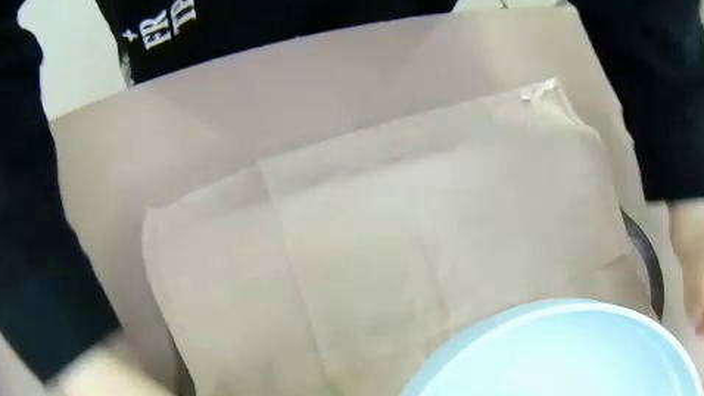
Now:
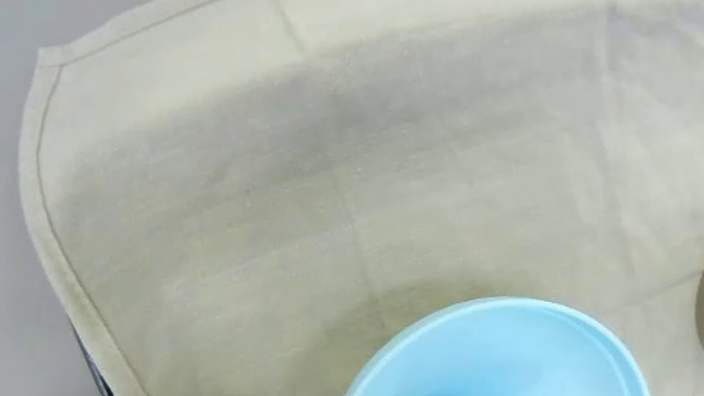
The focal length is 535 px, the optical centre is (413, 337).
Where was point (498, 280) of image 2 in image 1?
[371, 308]
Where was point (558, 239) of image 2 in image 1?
[403, 287]
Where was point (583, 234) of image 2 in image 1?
[418, 284]
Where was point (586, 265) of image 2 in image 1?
[420, 300]
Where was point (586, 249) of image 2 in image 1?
[420, 292]
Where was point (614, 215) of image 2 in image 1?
[436, 274]
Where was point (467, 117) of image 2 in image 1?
[353, 228]
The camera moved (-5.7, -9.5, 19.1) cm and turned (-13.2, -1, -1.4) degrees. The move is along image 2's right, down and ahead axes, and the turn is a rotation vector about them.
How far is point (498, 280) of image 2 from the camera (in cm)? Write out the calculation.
Same point in image 1: (371, 308)
Lens distortion: small
Without the rotation = (371, 308) rotated by (13.2, 1, 1.4) degrees = (381, 180)
Shift in x = 381 − 498 = -117 px
Pixels from centre = 381 − 413 = -32 px
Depth = (focal length × move right − pixels from centre × move ahead) ÷ shift = (535 × (-5.7) − (-32) × 19.1) ÷ (-117) = (-3049.5 − (-611.2)) ÷ (-117) = -2438.3 ÷ (-117) = 20.8 cm
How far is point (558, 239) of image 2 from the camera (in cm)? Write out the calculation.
Same point in image 1: (403, 287)
Lens distortion: small
Without the rotation = (403, 287) rotated by (13.2, 1, 1.4) degrees = (415, 157)
Shift in x = 415 − 558 = -143 px
Pixels from centre = 415 − 413 = 2 px
Depth = (focal length × move right − pixels from centre × move ahead) ÷ shift = (535 × (-5.7) − 2 × 19.1) ÷ (-143) = (-3049.5 − 38.2) ÷ (-143) = -3087.7 ÷ (-143) = 21.6 cm
